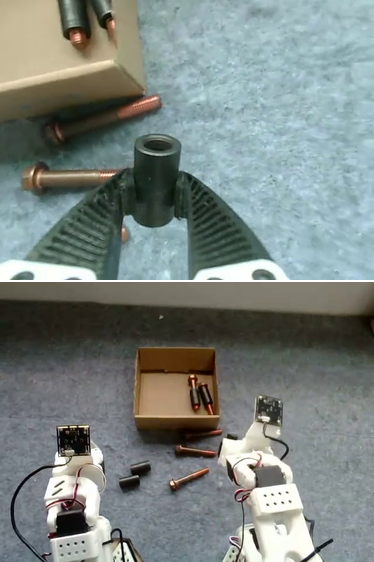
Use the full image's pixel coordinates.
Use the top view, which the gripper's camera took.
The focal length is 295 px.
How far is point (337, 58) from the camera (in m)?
0.17
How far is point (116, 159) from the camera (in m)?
0.18
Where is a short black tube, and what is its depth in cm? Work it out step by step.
Position in the image: (156, 175)
Endpoints: (152, 227), (158, 134)
Apparent size = √((158 − 152)² + (227 − 134)²) = 93 px
True size ≈ 3.8 cm
Distance from the camera = focal length × true size / apparent size = 295 × 3.8 / 93 = 12.1 cm
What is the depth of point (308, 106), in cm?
16.8
